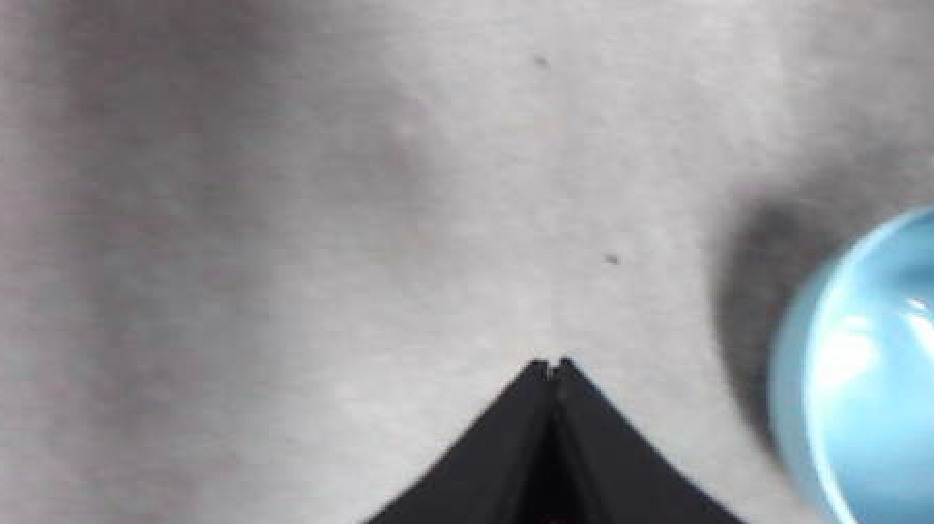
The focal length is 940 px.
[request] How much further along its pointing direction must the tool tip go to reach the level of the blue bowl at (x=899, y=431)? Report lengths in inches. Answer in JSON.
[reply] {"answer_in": 6.9}
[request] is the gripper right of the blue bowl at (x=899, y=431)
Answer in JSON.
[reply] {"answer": false}
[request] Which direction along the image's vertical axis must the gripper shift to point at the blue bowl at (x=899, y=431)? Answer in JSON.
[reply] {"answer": "down"}
